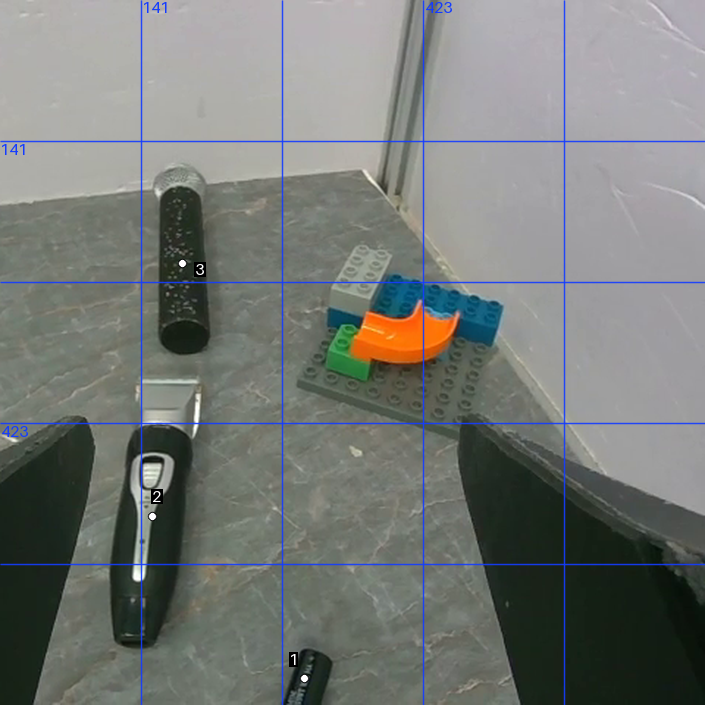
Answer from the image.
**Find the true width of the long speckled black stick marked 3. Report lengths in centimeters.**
Approximately 3.9 cm.

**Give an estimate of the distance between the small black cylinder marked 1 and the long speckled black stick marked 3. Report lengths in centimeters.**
Around 32.6 cm.

